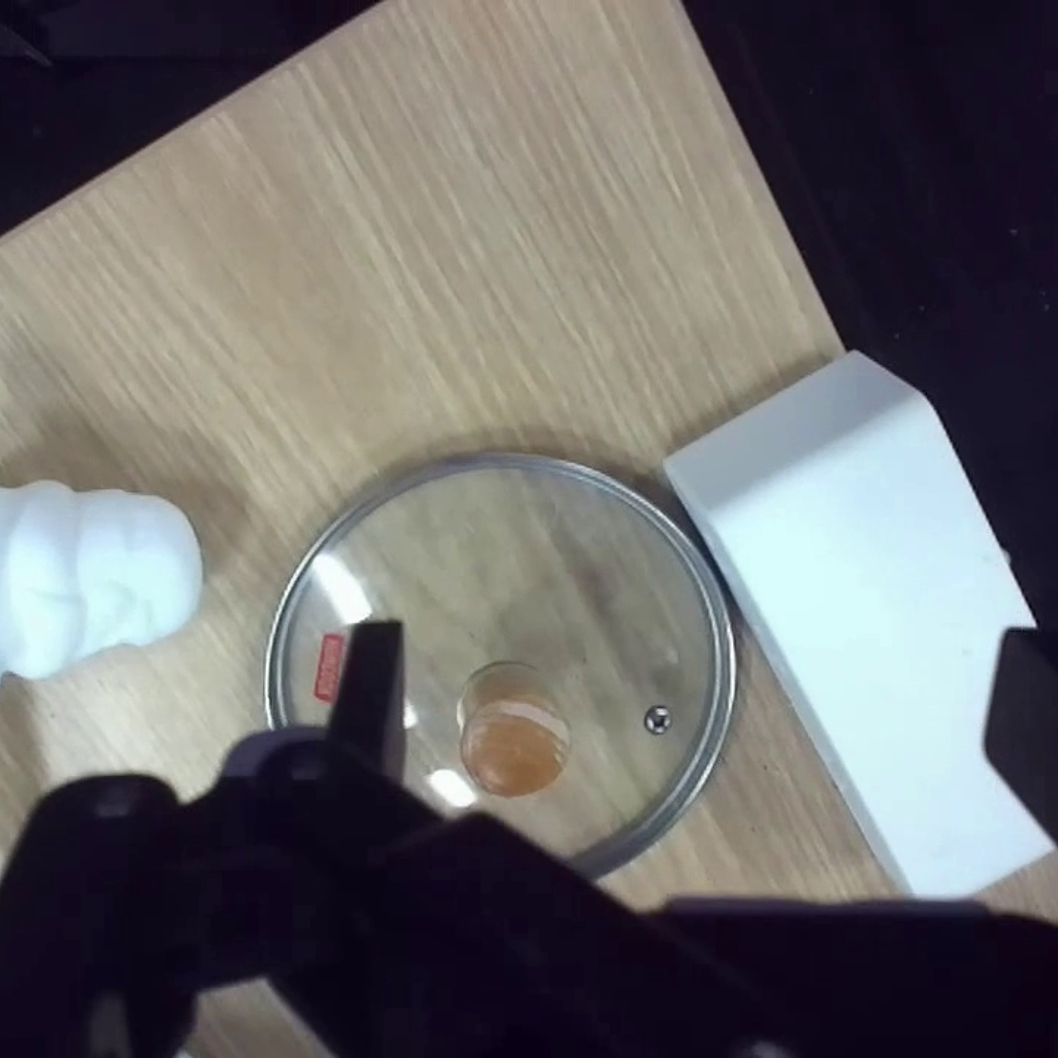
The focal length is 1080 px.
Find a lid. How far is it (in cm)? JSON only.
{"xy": [545, 585], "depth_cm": 40.3}
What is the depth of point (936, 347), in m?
1.078
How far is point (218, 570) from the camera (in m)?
0.396
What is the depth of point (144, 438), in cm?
38.1
